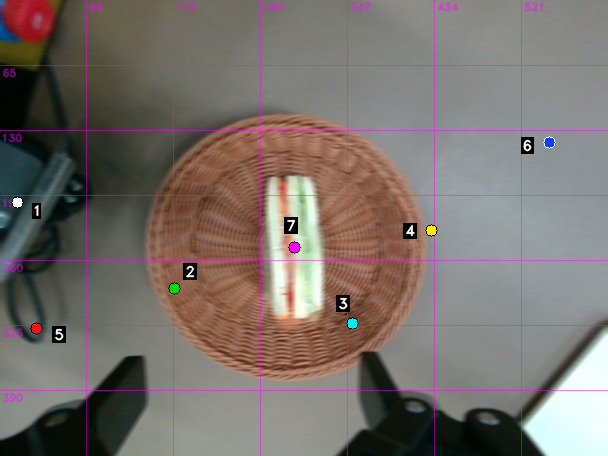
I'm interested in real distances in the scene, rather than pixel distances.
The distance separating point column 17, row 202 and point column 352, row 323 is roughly 37 cm.
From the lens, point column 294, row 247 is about 35 cm away.
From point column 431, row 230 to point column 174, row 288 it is 30 cm.
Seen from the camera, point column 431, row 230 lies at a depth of 43 cm.
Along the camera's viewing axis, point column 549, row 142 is 41 cm out.
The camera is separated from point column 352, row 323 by 44 cm.
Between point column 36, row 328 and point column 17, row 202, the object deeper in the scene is point column 36, row 328.
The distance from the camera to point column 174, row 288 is 41 cm.
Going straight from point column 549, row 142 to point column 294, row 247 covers 31 cm.
